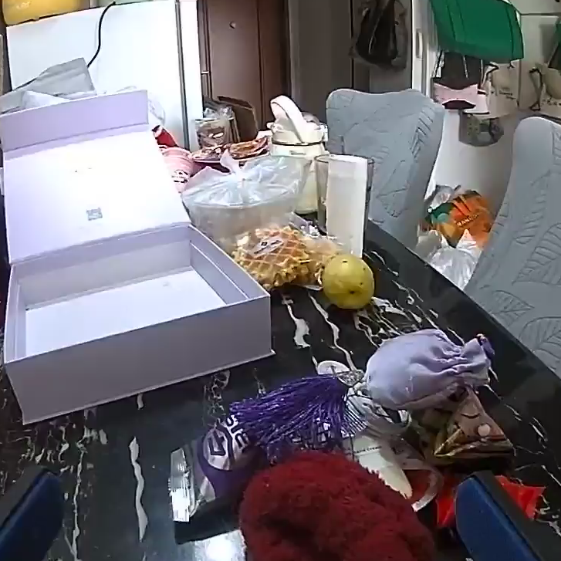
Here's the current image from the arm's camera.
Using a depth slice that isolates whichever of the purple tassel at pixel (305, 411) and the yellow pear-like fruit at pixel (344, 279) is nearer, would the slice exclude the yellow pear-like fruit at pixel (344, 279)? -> yes
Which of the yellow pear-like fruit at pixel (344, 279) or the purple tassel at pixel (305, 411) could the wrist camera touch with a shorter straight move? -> the purple tassel
